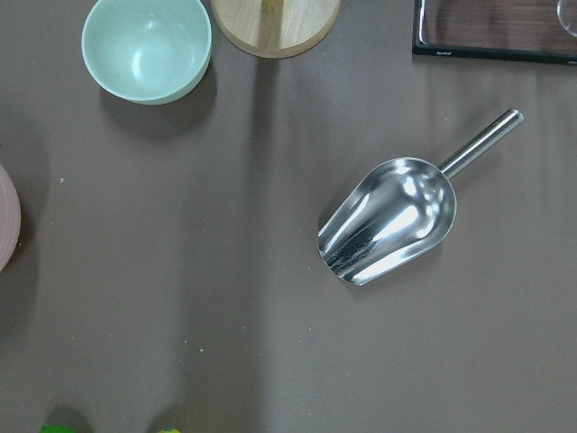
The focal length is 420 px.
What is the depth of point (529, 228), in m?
0.447
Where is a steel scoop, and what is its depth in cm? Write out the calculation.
Location: (399, 212)
Edges: (407, 157), (446, 234)
Apparent size = √((446 - 407)² + (234 - 157)²) = 86 px
Physical size ≈ 8.5 cm
Depth = focal length · physical size / apparent size = 420 · 8.5 / 86 = 41.5 cm
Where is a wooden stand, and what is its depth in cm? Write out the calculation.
Location: (275, 29)
Edges: (221, 28), (329, 28)
Apparent size = 329 - 221 = 108 px
Physical size ≈ 12.4 cm
Depth = focal length · physical size / apparent size = 420 · 12.4 / 108 = 48.2 cm
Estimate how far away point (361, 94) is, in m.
0.471
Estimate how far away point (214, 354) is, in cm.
44.3
